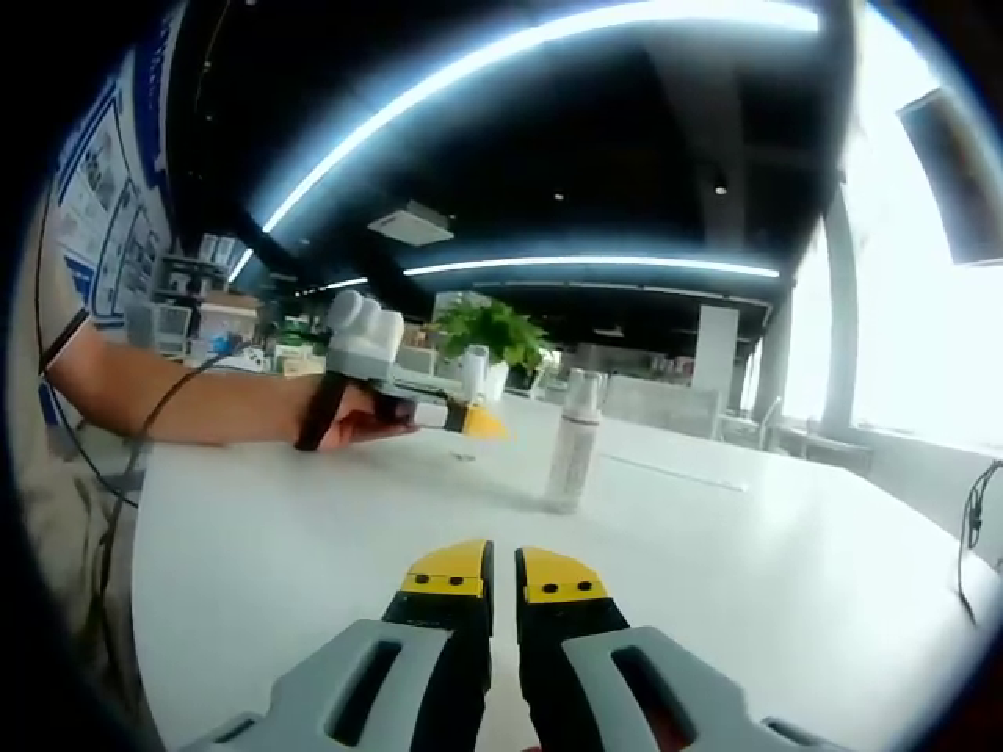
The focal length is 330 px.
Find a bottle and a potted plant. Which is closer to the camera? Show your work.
Bottle: pixel (580, 419), depth ≈ 26.7 cm
Potted plant: pixel (513, 343), depth ≈ 98.4 cm
Depths: 26.7 < 98.4
Closer to the camera: bottle
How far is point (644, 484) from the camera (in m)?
0.387
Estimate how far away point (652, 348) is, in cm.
555.2
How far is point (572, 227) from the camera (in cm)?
357.9
